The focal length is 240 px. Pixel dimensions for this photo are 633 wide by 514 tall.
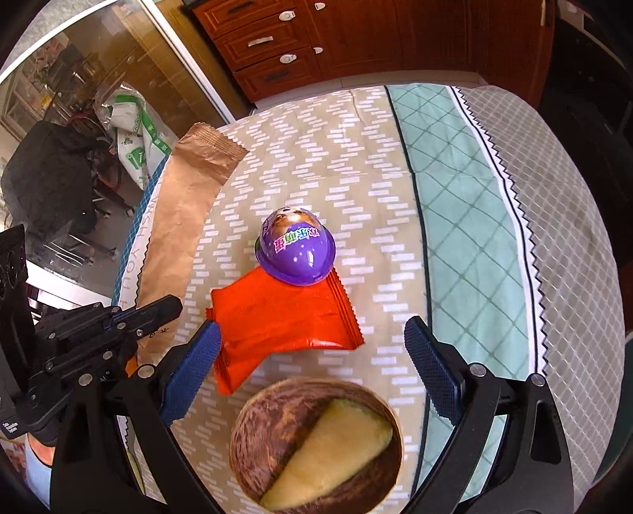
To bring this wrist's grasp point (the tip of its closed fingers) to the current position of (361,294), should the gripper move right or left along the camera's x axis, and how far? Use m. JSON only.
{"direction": "right", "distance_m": 0.032}

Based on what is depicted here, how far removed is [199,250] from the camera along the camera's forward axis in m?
0.22

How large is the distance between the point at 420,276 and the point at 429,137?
137 mm

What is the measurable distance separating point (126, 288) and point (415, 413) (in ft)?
1.08

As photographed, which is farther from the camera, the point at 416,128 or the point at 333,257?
the point at 416,128

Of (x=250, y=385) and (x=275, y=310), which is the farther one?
(x=250, y=385)

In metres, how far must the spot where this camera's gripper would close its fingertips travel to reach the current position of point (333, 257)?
0.04

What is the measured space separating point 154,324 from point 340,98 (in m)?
0.28

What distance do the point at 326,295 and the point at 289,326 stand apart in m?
0.03

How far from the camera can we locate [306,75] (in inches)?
37.67

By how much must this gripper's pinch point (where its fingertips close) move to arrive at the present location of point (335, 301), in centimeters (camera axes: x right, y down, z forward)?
(1.2, -1.0, 1.0)

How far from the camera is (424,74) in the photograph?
33.78 inches

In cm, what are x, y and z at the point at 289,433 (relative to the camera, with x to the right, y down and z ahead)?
(-1.6, 11.6, 12.6)

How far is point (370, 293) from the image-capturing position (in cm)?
15.8

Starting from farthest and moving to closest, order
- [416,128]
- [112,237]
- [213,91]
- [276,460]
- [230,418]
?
[112,237] > [213,91] > [416,128] > [230,418] > [276,460]

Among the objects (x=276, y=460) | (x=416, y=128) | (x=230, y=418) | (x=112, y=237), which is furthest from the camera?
(x=112, y=237)

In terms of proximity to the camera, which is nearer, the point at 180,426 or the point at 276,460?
the point at 276,460

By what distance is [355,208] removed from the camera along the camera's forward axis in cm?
18.5

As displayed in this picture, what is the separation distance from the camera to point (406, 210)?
6.74 inches

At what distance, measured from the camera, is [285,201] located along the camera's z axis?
20.7cm

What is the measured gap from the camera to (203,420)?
0.504ft

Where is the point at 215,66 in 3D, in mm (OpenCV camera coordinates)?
(-474, -918, 847)

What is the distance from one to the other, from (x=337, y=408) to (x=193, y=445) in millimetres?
145

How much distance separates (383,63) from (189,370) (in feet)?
4.27

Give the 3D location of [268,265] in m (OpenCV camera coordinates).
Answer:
(-0.028, 0.006, 0.152)

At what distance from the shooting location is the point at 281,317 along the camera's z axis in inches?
5.22

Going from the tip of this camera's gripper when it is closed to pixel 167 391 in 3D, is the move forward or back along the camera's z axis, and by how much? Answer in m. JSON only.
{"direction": "back", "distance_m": 0.070}
